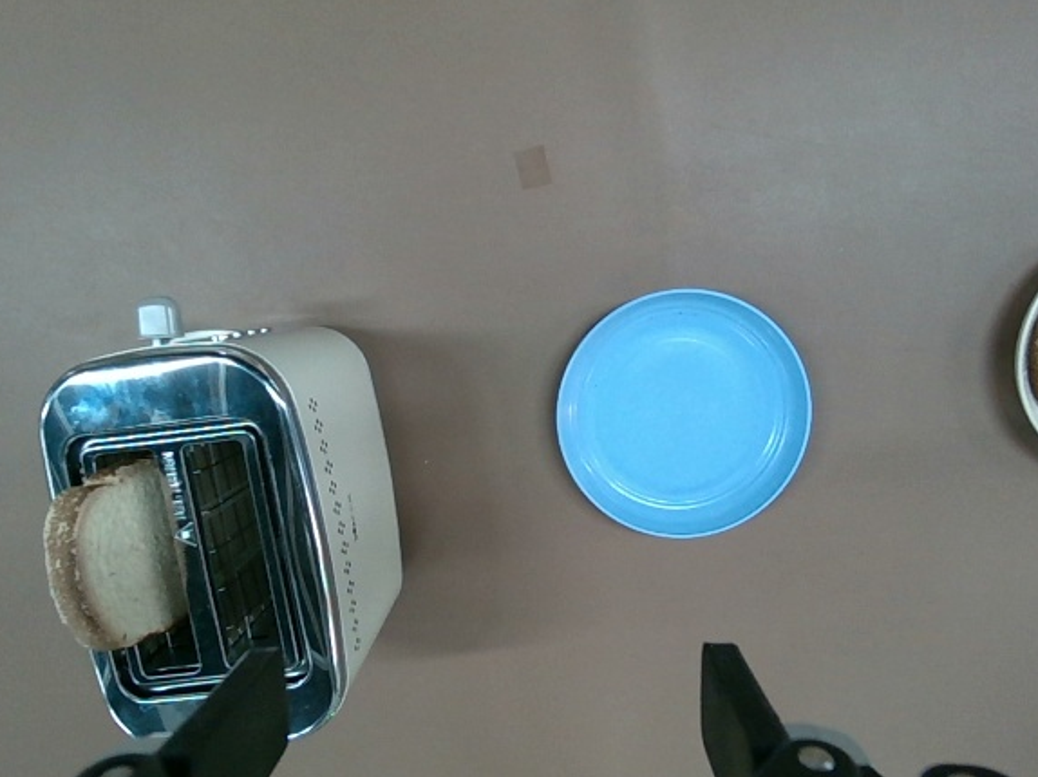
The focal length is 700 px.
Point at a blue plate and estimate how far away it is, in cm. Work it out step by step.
Position in the image: (684, 400)
Edge pixels: (557, 412), (811, 412)
Span in pixels = 811 − 557 = 254 px
Real span ≈ 19.8 cm
Distance = focal length × real span ÷ span in pixels = 700 × 19.8 ÷ 254 = 54.6 cm
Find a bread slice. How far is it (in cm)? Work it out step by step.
Position in the image: (109, 535)
Edge pixels: (98, 474), (128, 645)
Span in pixels = √((128 − 98)² + (645 − 474)²) = 174 px
Real span ≈ 9.7 cm
Distance = focal length × real span ÷ span in pixels = 700 × 9.7 ÷ 174 = 39.0 cm
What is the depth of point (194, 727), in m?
0.118
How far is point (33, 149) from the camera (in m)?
0.545
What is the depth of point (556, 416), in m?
0.547
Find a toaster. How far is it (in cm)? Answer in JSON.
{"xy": [257, 421], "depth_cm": 39.1}
